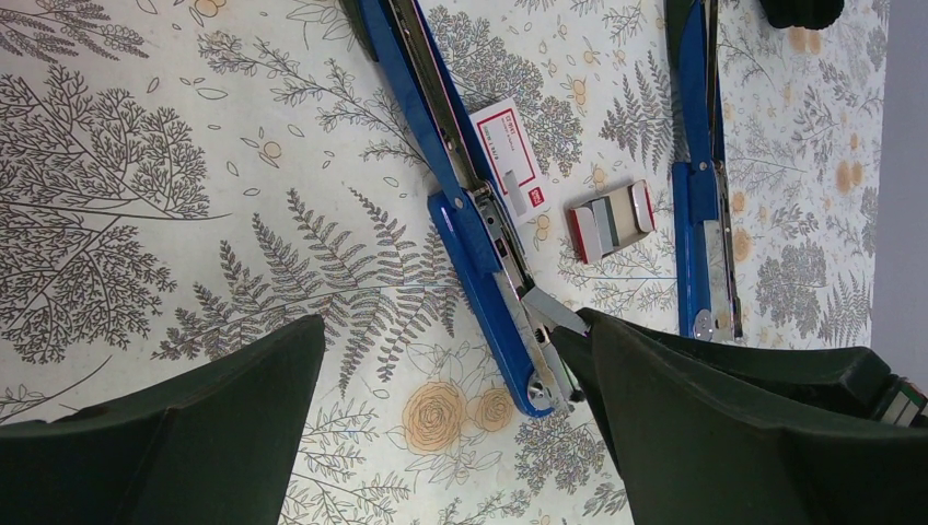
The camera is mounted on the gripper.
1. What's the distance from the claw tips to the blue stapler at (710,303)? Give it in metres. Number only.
0.290
